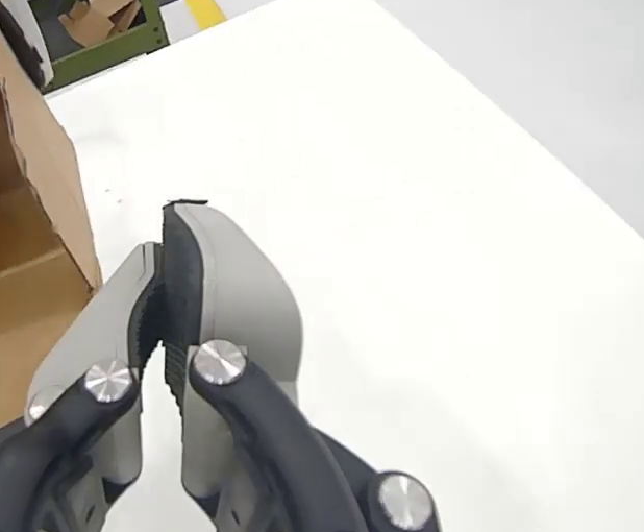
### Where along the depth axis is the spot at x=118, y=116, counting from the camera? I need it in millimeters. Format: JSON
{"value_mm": 510}

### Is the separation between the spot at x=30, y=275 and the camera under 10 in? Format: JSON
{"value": true}

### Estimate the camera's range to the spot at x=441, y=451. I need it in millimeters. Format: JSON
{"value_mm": 327}

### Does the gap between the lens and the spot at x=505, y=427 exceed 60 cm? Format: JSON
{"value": false}

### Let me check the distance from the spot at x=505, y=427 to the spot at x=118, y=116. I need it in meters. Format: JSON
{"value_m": 0.457}

